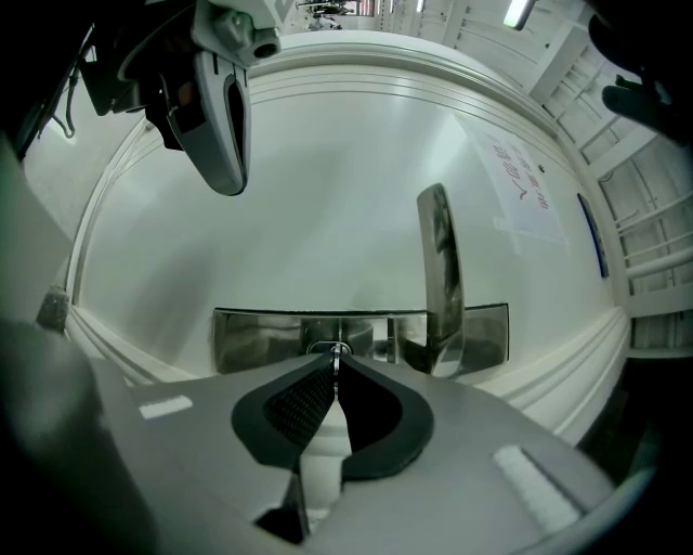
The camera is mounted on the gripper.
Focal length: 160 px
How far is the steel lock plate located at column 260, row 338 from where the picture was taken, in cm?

About 13.6cm.

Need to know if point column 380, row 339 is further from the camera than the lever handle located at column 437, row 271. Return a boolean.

True

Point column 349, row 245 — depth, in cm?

About 16.4cm.

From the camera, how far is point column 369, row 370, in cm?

About 8.4cm.

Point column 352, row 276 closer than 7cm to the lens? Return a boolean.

False

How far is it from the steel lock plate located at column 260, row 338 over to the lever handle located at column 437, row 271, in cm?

About 15.5cm.

